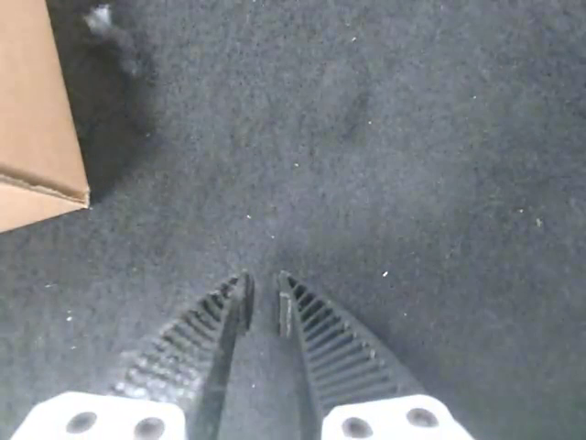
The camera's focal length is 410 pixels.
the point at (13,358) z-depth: 15.5 centimeters.
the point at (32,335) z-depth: 15.6 centimeters.
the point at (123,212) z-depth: 15.7 centimeters.
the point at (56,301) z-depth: 15.6 centimeters.
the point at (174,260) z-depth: 15.4 centimeters.
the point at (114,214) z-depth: 15.7 centimeters.
